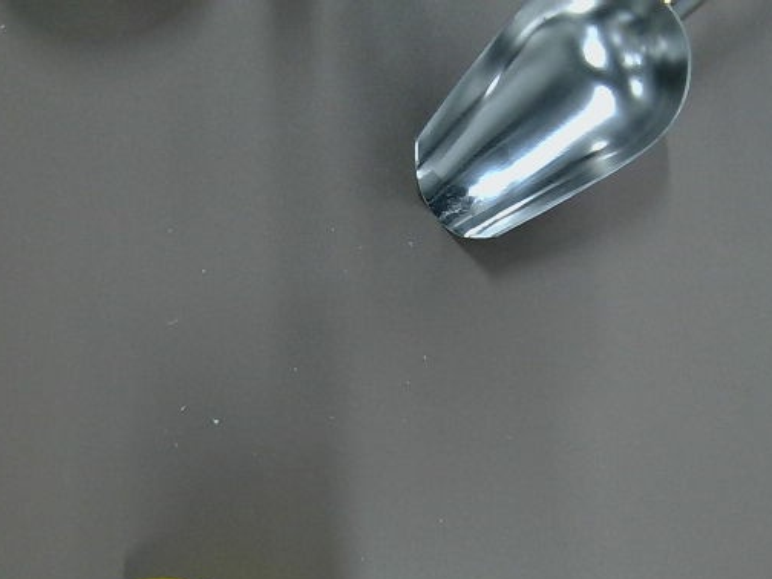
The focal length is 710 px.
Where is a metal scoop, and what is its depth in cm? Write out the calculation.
Location: (552, 114)
Edges: (492, 42), (628, 163)
Size in pixels = sqrt((628 - 492)^2 + (163 - 42)^2) = 182 px
Physical size: about 9.3 cm
Distance = focal length * physical size / size in pixels = 710 * 9.3 / 182 = 36.3 cm
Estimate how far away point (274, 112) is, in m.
0.39
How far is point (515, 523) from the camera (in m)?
0.37
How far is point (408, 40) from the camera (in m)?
0.39
